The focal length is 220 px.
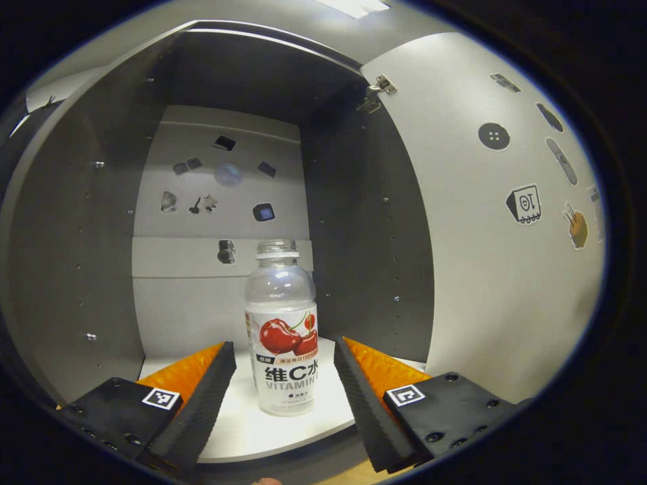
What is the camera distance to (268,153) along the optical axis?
448 millimetres

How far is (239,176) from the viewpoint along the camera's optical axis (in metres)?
0.395

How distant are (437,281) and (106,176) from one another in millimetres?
400

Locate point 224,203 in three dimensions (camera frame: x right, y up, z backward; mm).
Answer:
(-185, 86, -368)

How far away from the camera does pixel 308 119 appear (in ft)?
1.575

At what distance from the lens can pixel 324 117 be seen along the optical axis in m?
0.425

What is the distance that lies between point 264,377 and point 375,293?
21.3cm

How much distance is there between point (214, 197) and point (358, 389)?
0.396 metres

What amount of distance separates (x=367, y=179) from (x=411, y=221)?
0.379ft

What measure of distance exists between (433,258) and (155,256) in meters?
0.406

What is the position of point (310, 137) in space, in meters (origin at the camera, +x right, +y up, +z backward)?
(-0.021, 0.291, -0.472)

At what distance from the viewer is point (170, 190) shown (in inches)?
11.99

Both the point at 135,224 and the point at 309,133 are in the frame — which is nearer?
the point at 135,224

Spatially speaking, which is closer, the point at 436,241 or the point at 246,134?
the point at 436,241

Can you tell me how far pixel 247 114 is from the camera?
0.429 m

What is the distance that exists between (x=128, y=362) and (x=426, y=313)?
1.274 feet

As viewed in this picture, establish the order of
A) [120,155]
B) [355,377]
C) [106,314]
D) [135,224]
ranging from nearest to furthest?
[355,377] < [106,314] < [120,155] < [135,224]

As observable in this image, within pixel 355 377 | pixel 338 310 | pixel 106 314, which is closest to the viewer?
pixel 355 377

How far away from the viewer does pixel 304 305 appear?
0.172 meters

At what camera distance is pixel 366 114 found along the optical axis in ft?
1.061

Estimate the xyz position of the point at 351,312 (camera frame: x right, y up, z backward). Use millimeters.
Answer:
(52, -135, -353)

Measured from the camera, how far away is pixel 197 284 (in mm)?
308

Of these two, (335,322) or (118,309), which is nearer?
(118,309)
